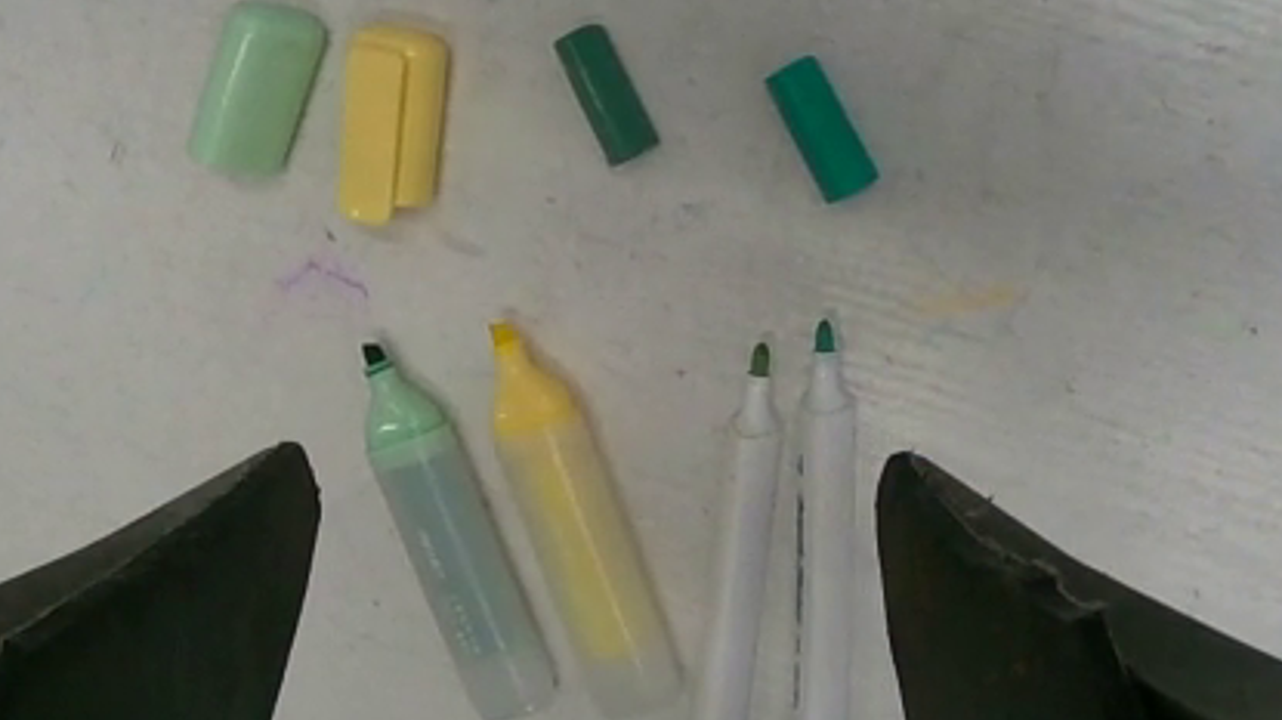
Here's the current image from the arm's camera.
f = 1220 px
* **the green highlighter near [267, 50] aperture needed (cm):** 2.2
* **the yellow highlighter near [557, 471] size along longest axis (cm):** 10.5
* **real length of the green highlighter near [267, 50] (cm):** 4.2
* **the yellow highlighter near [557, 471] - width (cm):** 2.3
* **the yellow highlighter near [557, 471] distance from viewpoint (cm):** 29.2
